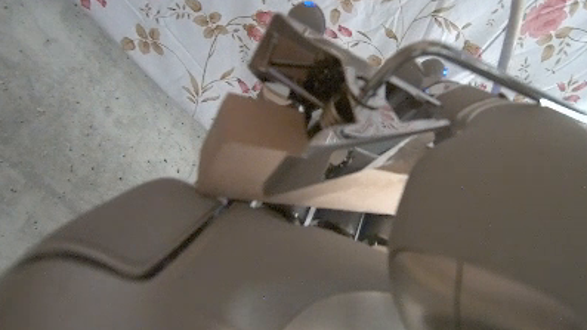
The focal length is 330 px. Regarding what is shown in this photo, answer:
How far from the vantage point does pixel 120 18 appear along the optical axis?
0.54m

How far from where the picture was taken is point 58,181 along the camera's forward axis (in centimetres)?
53.2

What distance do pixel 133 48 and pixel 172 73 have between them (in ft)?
0.21

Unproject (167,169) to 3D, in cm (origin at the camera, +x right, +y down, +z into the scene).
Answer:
(-25.0, 0.7, 72.2)

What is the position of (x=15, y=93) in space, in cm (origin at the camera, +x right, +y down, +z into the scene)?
(-37.8, -9.2, 51.8)

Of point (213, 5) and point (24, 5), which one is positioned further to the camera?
point (24, 5)

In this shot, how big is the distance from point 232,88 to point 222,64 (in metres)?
0.04

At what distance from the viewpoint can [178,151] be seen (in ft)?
2.50

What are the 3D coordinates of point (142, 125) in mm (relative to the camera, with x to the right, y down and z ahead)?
(-289, -74, 698)

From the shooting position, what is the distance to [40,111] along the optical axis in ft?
1.77

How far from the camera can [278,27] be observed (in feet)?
0.38

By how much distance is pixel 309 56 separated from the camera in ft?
0.38

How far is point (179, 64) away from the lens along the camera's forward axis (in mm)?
583

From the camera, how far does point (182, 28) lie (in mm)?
543

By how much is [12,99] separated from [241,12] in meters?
0.33

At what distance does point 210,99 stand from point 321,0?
0.27 meters

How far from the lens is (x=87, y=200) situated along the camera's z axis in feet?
1.84

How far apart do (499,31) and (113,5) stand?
0.58 metres

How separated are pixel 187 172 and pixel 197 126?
0.409ft
